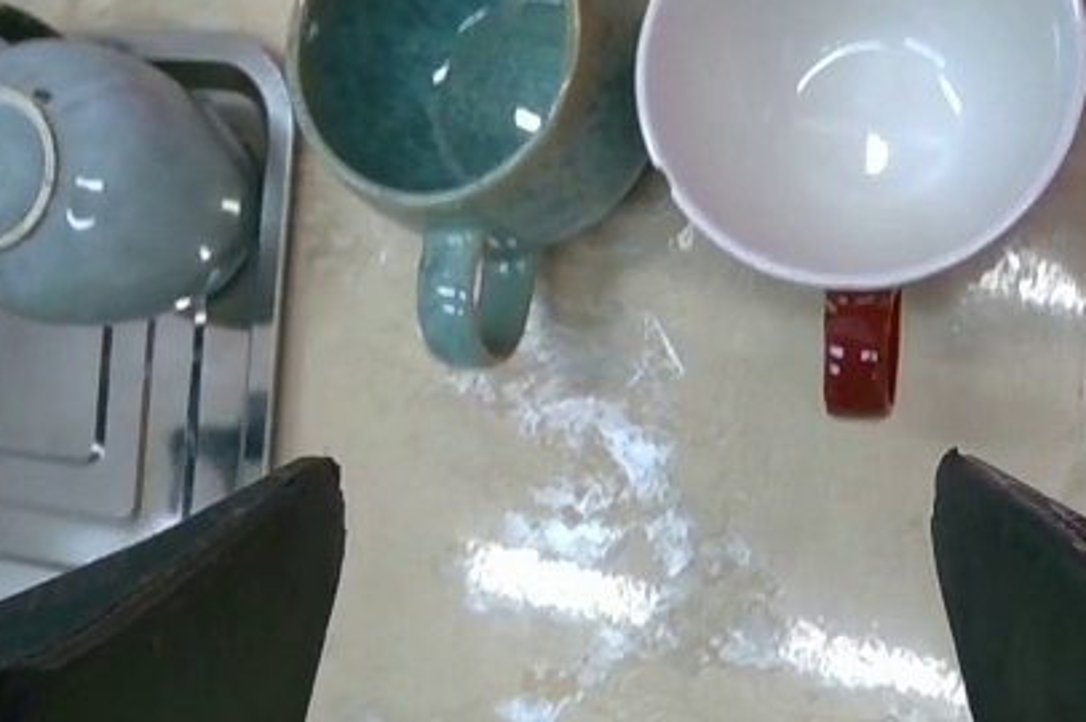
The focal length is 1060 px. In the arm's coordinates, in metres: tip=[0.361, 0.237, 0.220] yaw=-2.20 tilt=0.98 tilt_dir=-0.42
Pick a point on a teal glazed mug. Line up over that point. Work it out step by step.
Teal glazed mug: pixel (466, 28)
Spot straight below the gripper: (824, 448)
Offset right in the image ~ -0.119 m
Offset up in the image ~ 0.145 m
Image right, in the arm's axes = (cos(yaw), sin(yaw)) = (cos(-2.20), sin(-2.20)) = (-0.589, -0.808)
Image up, in the arm's axes = (-sin(yaw), cos(yaw)) = (0.808, -0.589)
Move = offset right * image right + offset up * image up = -0.119 * (-0.589, -0.808) + 0.145 * (0.808, -0.589) = (0.187, 0.011) m
New position = tip + move = (0.361, 0.237) + (0.187, 0.011) = (0.548, 0.248) m
Distance to move = sqrt(0.187**2 + 0.011**2) = 0.187 m
Lined up already (within 0.02 m)? 0.187 >= 0.02, so no
